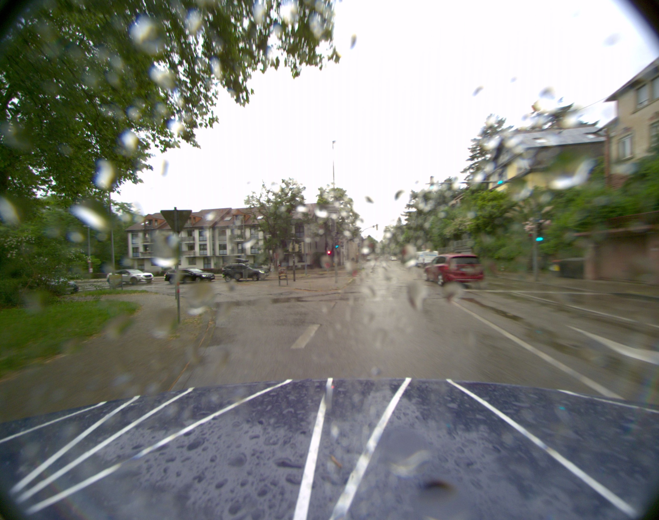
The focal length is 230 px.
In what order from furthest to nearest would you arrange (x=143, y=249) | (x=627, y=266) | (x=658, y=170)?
(x=143, y=249), (x=658, y=170), (x=627, y=266)

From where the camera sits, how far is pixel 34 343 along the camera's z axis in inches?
191

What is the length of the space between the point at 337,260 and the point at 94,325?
1772 inches

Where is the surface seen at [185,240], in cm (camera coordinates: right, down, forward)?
(-2783, -425, 4432)

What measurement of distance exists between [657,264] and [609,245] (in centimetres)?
241

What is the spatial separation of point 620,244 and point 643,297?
402 cm

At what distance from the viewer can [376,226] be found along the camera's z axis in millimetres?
30388

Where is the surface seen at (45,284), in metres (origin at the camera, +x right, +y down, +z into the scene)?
(-13.39, 1.02, 10.86)

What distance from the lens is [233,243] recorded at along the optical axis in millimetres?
44887

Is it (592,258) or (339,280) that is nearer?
(592,258)

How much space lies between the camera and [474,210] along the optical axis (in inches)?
1018

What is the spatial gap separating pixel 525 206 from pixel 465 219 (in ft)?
35.7

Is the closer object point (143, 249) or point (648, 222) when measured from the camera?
point (648, 222)

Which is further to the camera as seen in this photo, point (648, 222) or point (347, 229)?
point (347, 229)

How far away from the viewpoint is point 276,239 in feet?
115

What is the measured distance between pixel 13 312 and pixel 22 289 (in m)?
2.15

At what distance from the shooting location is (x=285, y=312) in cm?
799

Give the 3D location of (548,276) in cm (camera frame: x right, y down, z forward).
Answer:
(1448, 94, 1538)

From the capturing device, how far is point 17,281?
32.4ft

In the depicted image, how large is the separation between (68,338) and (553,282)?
66.0 feet

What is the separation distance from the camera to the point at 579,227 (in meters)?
12.7

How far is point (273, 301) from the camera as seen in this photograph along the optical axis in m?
10.3

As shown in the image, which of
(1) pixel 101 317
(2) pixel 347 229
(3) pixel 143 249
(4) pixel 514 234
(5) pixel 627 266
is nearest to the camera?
(1) pixel 101 317
